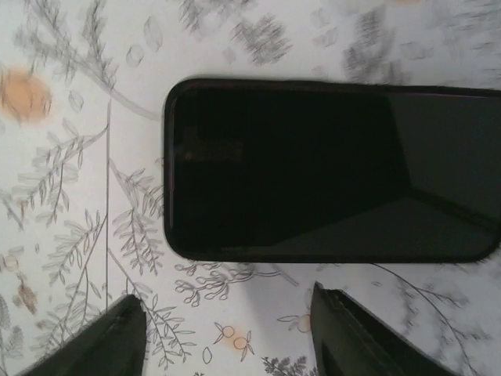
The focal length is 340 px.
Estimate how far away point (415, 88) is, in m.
0.139
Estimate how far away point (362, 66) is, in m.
0.141
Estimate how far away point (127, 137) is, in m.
0.142
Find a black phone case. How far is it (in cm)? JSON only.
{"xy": [214, 254], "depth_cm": 14.8}
